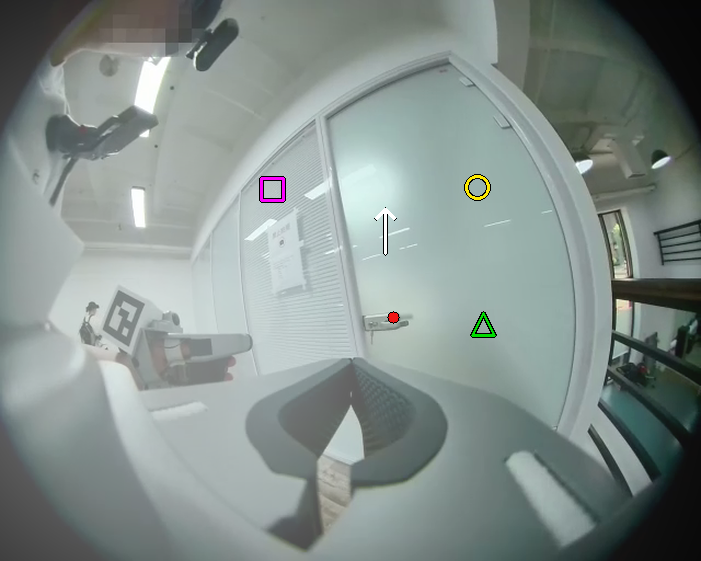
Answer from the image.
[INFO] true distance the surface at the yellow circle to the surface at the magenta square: 126.6cm
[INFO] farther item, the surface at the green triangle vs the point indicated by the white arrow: the point indicated by the white arrow
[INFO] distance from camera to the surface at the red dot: 68.0cm
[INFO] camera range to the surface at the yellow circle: 50.7cm
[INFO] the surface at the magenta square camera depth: 108.1cm
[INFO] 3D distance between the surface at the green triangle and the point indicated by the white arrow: 61.9cm
